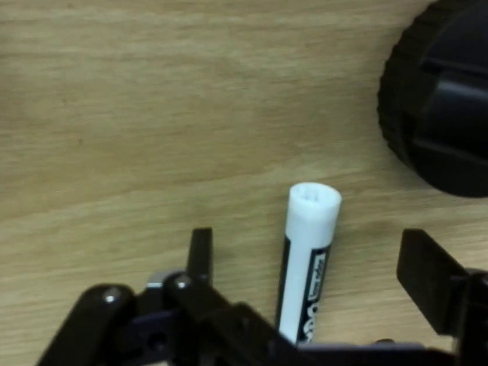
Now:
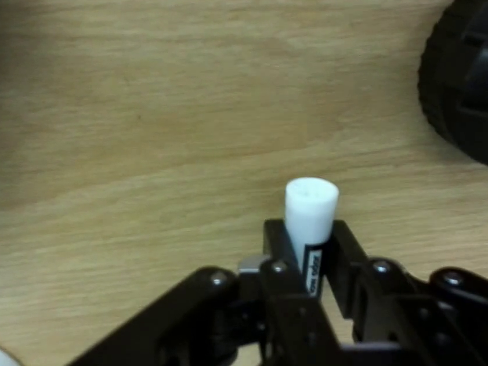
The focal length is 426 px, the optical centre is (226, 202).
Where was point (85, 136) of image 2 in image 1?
[20, 161]
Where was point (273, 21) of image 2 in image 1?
[224, 41]
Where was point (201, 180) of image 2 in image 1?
[151, 208]
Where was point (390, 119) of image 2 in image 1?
[349, 144]
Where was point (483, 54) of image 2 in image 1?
[441, 85]
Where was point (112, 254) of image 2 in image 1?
[56, 287]
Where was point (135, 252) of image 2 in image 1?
[81, 284]
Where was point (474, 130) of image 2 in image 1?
[435, 157]
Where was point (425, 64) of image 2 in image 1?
[384, 88]
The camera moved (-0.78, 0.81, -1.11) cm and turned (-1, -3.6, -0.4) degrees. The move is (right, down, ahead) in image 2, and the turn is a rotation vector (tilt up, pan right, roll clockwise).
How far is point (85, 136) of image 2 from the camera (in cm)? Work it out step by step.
Match in image 1: (20, 161)
Lens distortion: small
Without the rotation = (20, 161) rotated by (1, 3.6, 0.4) degrees = (52, 153)
Disparity in x = 52 − 85 = -33 px
Pixels from centre = 52 − 226 = -174 px
Depth = (focal length × move right − pixels from centre × move ahead) ÷ disparity = (426 × (-0.78) − (-174) × (-1.11)) ÷ (-33) = (-332.28 − 193.14) ÷ (-33) = -525.42 ÷ (-33) = 15.9 cm
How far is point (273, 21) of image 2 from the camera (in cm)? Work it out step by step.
Match in image 1: (224, 41)
Lens distortion: small
Without the rotation = (224, 41) rotated by (1, 3.6, 0.4) degrees = (252, 32)
Disparity in x = 252 − 273 = -21 px
Pixels from centre = 252 − 226 = 26 px
Depth = (focal length × move right − pixels from centre × move ahead) ÷ disparity = (426 × (-0.78) − 26 × (-1.11)) ÷ (-21) = (-332.28 − (-28.86)) ÷ (-21) = -303.42 ÷ (-21) = 14.4 cm
